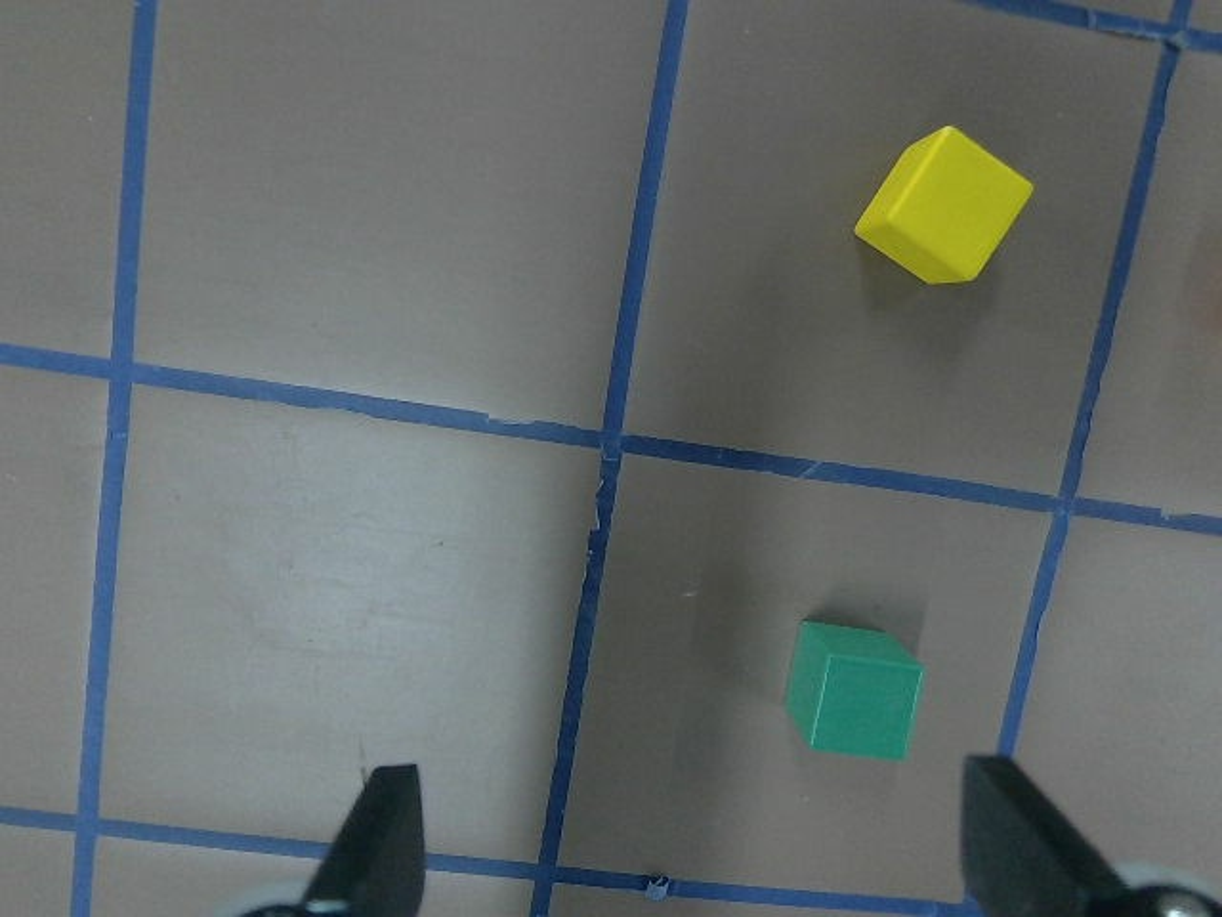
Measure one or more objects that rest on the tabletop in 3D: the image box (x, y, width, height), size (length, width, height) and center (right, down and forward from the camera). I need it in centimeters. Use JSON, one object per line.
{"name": "yellow cube", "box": [855, 126, 178, 159], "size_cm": [5.6, 5.4, 5.0], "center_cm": [14.9, -11.5, 41.5]}
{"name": "green cube", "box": [787, 621, 137, 139], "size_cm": [5.3, 5.3, 4.9], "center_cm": [11.9, 11.3, 44.8]}

